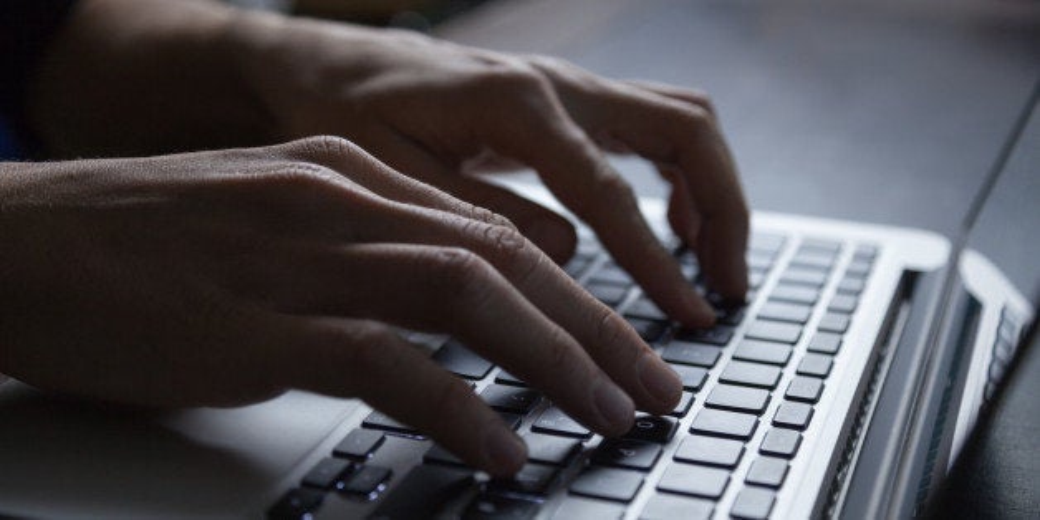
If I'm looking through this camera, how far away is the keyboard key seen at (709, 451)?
The depth is 415 mm.

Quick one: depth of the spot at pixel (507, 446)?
Around 401 mm.

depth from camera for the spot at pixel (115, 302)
Close to 420 mm.

